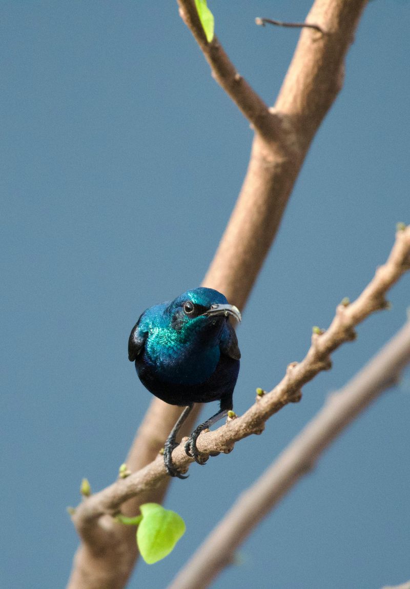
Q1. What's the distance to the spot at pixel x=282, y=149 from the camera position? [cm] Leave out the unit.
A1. 45.5

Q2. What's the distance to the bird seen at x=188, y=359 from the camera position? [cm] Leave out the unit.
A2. 32.2

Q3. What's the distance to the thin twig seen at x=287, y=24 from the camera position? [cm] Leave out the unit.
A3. 38.9

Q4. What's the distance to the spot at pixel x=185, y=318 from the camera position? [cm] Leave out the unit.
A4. 31.8

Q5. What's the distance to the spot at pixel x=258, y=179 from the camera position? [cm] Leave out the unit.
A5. 45.7

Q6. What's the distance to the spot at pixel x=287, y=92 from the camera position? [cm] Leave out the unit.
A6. 46.8

